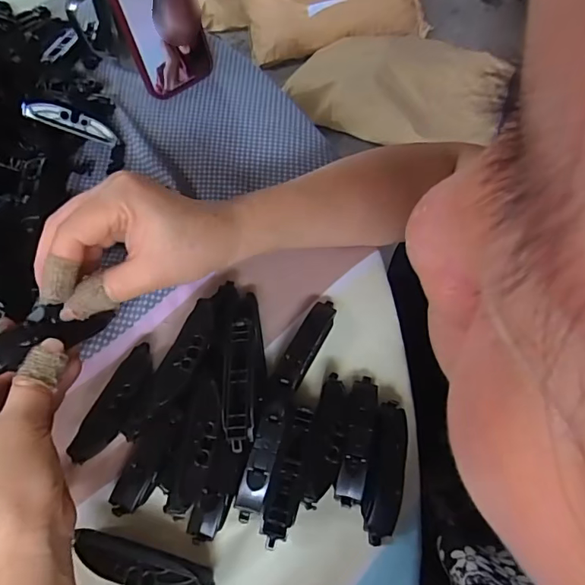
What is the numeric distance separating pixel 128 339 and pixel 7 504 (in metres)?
0.141

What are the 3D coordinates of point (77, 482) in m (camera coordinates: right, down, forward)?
(-0.129, 0.114, 0.292)

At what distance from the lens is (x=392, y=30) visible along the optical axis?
1.862 meters

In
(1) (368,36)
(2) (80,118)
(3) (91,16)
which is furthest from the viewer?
(1) (368,36)

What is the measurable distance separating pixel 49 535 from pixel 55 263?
13.1 centimetres

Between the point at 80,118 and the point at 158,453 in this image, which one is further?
the point at 80,118

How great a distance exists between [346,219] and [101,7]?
331 millimetres

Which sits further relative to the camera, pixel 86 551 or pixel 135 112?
pixel 135 112

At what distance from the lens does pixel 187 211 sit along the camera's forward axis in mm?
277

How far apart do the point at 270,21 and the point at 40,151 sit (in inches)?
62.24

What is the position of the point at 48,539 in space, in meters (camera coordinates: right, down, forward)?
(-0.109, 0.110, 0.217)

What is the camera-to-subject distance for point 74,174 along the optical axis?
0.417 meters

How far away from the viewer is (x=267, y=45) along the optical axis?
5.845 ft

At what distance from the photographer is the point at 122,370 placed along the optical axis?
30.9 cm

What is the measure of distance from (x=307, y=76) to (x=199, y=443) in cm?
147.8

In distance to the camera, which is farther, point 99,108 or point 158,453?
point 99,108

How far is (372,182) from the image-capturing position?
1.140 ft

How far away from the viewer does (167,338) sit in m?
0.340

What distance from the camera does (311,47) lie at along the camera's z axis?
5.985 feet

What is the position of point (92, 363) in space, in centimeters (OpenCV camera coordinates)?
(-13.6, 4.8, 33.1)

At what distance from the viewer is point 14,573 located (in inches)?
8.01

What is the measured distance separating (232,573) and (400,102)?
1.578 m

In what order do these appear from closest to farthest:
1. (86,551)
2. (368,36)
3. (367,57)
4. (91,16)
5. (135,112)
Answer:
(86,551), (135,112), (91,16), (367,57), (368,36)
